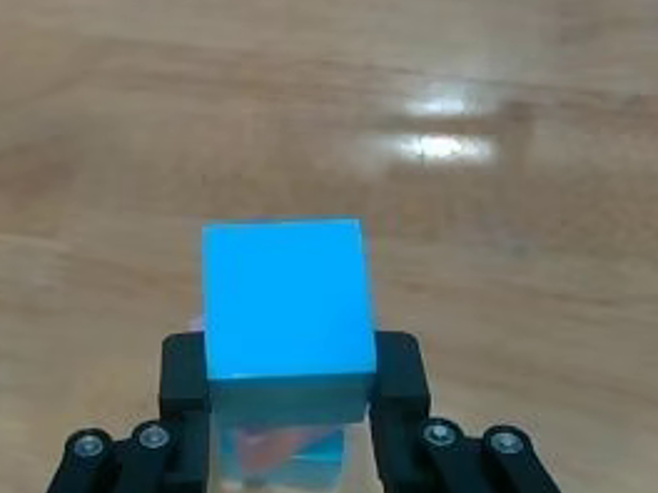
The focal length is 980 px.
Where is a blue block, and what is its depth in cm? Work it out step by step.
Pixel: (287, 317)
Edge pixels: (285, 224), (291, 423)
Apparent span = √((291 − 285)² + (423 − 224)²) = 199 px
Actual span ≈ 3.6 cm
Distance = focal length × actual span / apparent span = 980 × 3.6 / 199 = 17.7 cm
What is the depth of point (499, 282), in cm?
28.4
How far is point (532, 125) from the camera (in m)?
0.31
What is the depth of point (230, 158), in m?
0.31
